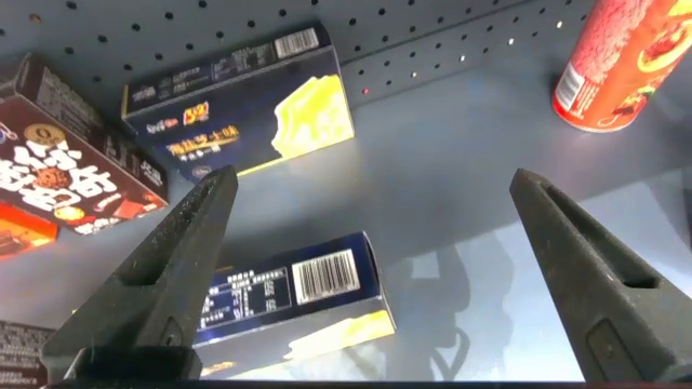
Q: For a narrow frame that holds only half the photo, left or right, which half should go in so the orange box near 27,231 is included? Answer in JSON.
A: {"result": "left"}
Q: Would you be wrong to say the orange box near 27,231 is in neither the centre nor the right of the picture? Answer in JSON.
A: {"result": "no"}
